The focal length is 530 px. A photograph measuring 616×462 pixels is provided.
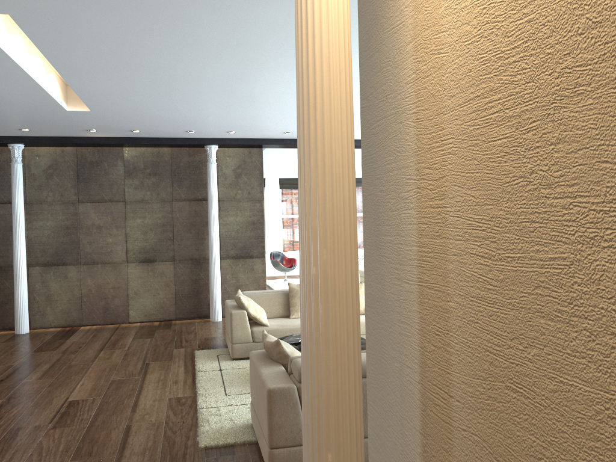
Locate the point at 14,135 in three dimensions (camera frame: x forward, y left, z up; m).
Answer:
(7.91, 4.35, 1.42)

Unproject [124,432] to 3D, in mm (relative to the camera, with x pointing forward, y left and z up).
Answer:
(4109, 1411, -1550)

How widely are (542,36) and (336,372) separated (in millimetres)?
946

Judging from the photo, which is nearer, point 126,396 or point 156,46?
point 156,46

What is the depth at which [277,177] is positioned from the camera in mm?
16160

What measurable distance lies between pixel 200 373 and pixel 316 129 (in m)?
4.70

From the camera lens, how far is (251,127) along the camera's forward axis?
308 inches

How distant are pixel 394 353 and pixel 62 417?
3.76 m

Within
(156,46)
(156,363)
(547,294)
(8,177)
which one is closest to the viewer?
(547,294)

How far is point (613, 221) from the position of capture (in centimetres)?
84

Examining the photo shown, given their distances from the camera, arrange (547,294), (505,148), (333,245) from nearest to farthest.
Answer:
(547,294) < (505,148) < (333,245)

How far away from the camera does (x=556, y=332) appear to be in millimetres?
983

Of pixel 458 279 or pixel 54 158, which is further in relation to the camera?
pixel 54 158

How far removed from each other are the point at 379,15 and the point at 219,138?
7.07 metres

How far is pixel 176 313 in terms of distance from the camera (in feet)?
29.3

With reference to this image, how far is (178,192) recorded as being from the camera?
894cm

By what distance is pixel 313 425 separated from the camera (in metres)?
1.47

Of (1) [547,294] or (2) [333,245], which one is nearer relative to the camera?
(1) [547,294]

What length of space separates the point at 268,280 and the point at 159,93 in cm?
961

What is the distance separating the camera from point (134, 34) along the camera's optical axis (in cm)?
393

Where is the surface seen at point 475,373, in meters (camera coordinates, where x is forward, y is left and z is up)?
(1.27, -0.40, -0.34)

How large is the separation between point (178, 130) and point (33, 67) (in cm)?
298

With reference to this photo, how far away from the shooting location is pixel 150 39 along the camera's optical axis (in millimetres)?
4041
